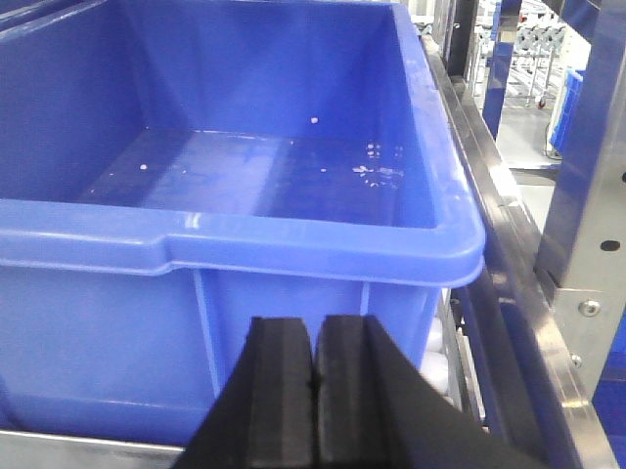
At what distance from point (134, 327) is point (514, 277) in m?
0.290

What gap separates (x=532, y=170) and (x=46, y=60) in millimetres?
930

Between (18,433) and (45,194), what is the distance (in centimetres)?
24.6

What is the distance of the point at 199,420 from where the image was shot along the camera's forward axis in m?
0.262

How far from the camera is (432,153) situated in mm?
231

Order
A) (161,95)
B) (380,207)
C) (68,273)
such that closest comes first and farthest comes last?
(68,273), (380,207), (161,95)

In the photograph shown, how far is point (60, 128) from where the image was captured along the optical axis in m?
0.470

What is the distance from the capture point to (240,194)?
1.713 ft

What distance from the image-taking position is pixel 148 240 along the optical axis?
17.4cm

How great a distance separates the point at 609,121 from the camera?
29.5cm

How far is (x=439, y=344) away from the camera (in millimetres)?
400

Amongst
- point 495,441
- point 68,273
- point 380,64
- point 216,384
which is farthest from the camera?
point 380,64

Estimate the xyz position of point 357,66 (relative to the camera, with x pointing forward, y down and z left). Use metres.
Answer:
(0.601, -0.189, -0.051)

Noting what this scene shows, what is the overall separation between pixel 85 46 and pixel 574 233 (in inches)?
19.34

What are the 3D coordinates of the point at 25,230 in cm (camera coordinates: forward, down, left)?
(17.7, 0.4, 10.6)

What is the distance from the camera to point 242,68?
0.611 metres

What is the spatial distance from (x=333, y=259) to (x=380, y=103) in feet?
1.485

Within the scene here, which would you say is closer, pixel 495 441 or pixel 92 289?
pixel 495 441

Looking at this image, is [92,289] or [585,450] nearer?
[92,289]

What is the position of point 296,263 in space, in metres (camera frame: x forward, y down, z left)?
(0.177, 0.016, 0.007)

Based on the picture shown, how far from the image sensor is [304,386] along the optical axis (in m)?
0.086

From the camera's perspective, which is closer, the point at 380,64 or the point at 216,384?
the point at 216,384

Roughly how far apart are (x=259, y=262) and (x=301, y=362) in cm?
8.8
